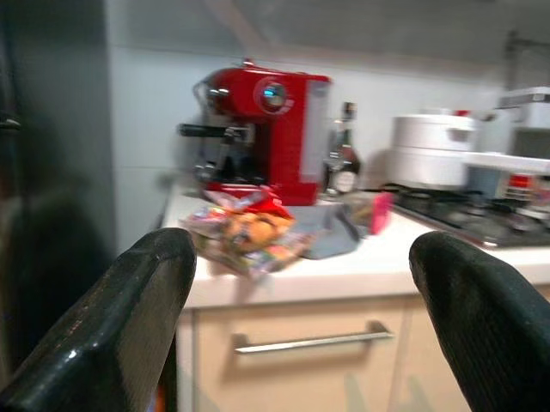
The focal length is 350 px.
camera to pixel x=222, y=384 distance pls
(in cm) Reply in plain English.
Pixel x=222, y=384 sits 41.9 centimetres from the camera.
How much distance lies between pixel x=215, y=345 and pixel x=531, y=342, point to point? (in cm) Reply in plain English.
Measured point to point, pixel x=215, y=345 and pixel x=531, y=342 are 38.8 centimetres apart.
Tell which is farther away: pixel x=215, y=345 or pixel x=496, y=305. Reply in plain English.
Ranking pixel x=215, y=345 and pixel x=496, y=305 by depth, the farther comes out as pixel x=215, y=345.
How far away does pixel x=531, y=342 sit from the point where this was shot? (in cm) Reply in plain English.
From where the picture was taken, pixel x=531, y=342 is about 5.7 centimetres away.
